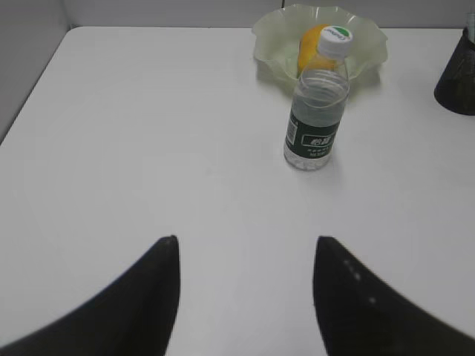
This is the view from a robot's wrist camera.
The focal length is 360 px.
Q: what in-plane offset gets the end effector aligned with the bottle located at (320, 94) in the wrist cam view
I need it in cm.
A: right 8.0 centimetres; up 0.9 centimetres
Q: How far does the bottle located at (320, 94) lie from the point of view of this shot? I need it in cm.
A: 37.2 centimetres
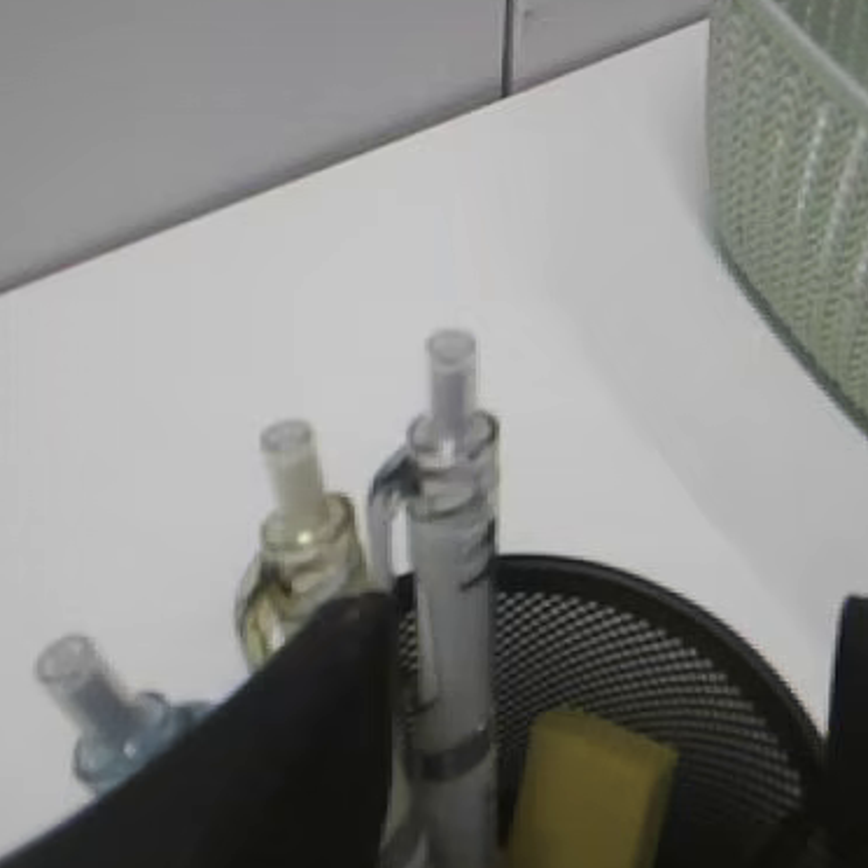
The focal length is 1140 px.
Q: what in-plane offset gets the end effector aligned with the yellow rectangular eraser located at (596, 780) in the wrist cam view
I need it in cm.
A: left 0.1 centimetres; down 3.7 centimetres
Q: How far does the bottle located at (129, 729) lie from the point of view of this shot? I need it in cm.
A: 11.6 centimetres
